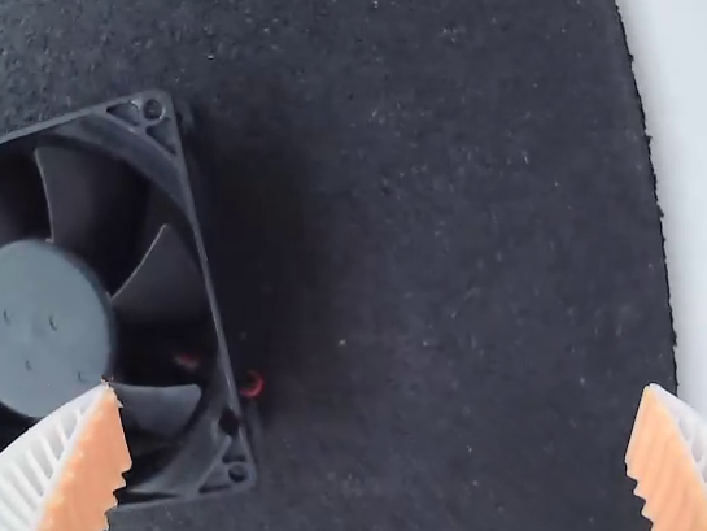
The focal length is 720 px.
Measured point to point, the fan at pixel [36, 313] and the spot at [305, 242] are 7.2 centimeters apart.
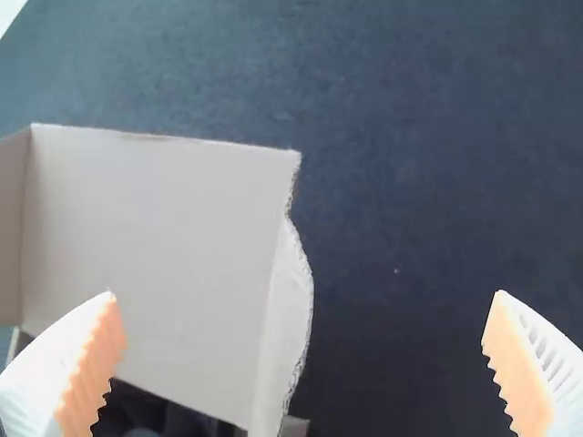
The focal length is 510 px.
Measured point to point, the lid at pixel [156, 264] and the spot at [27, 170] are 10.1 centimeters apart.
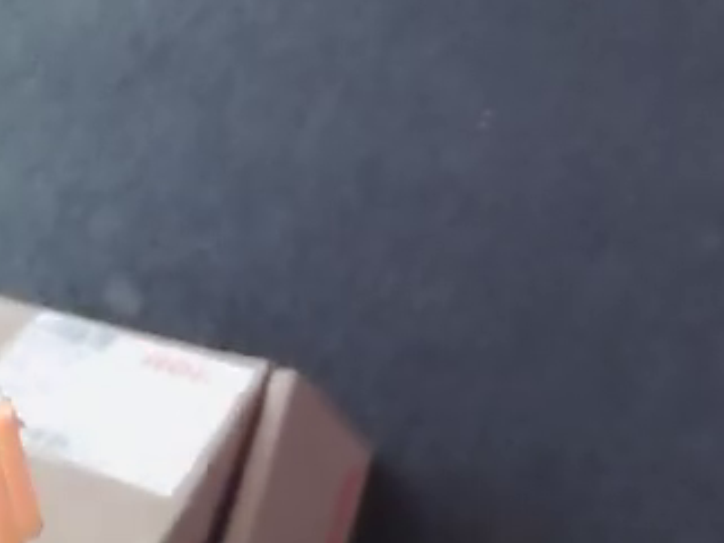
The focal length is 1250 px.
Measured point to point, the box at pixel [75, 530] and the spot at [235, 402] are 5.4 centimeters apart.
